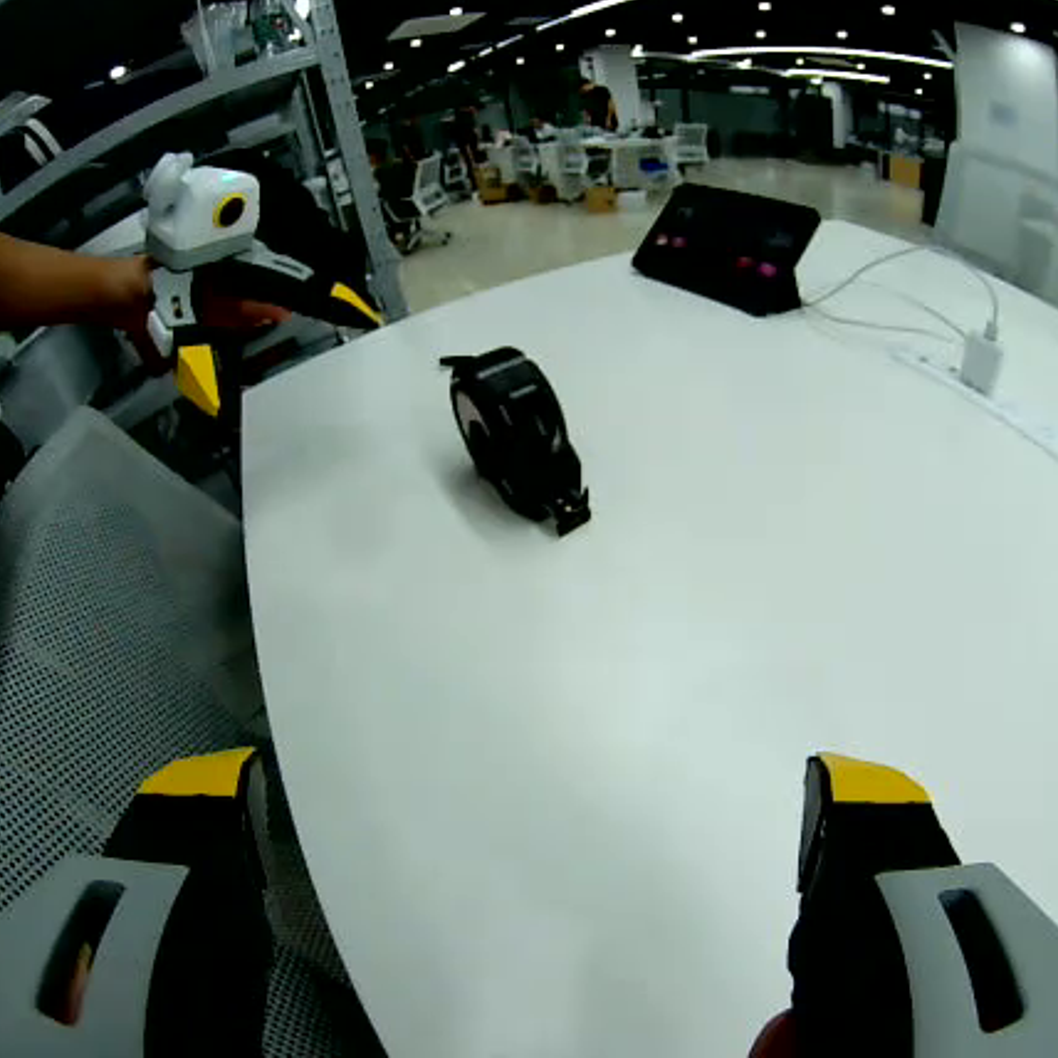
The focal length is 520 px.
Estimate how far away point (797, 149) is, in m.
4.070
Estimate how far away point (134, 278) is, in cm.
27.3
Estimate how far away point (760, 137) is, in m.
4.146
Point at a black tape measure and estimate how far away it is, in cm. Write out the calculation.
Location: (505, 401)
Edge pixels: (486, 353), (546, 518)
Span in the image = sqrt((546 - 486)^2 + (518 - 353)^2) = 176 px
Actual span: about 10.2 cm
Distance from the camera = focal length * actual span / span in the image = 520 * 10.2 / 176 = 30.1 cm
